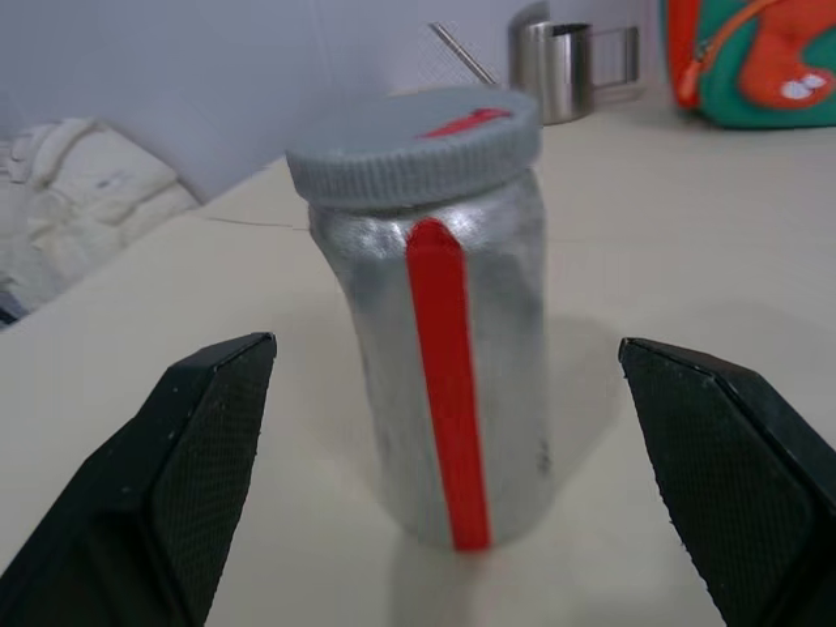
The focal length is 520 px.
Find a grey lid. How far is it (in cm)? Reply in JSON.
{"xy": [416, 143], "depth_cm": 9.8}
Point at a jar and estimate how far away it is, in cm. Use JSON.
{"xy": [438, 379], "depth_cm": 11.8}
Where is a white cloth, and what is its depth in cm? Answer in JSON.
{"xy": [79, 216], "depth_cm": 88.8}
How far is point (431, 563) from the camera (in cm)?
14.9
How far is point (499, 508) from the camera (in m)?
0.15
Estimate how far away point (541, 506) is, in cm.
15.7
